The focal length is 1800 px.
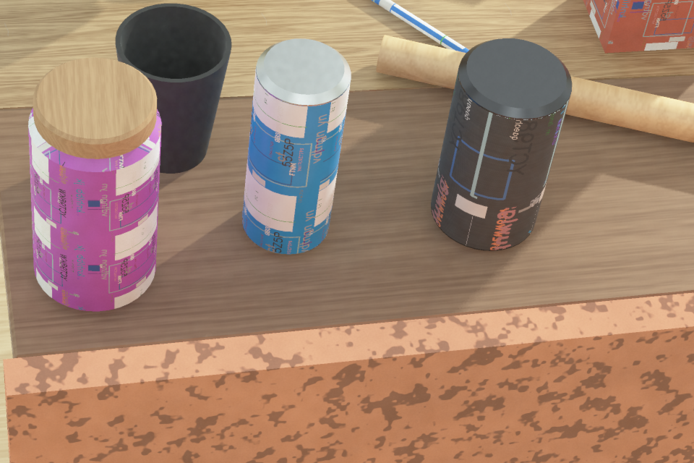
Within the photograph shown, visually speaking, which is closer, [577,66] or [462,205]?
[462,205]

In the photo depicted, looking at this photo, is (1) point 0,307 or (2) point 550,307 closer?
(2) point 550,307

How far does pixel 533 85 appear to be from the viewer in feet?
3.353

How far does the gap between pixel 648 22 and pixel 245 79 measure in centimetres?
27.6

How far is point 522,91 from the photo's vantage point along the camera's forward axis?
101.8 centimetres

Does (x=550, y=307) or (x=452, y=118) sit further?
(x=452, y=118)

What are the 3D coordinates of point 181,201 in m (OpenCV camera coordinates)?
(-0.102, -0.018, 1.099)

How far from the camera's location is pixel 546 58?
103.8 cm

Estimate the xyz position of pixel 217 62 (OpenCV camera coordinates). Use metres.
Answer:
(-0.078, -0.102, 1.089)

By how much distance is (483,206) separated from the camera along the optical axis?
1065mm

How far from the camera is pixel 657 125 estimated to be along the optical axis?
3.819 feet

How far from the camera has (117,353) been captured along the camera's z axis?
2.641 feet

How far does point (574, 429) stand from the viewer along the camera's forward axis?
0.899m

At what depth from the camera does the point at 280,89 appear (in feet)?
3.220

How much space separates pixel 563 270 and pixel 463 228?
0.068 meters

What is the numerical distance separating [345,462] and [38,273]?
24.9 centimetres

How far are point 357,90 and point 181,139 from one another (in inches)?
5.75
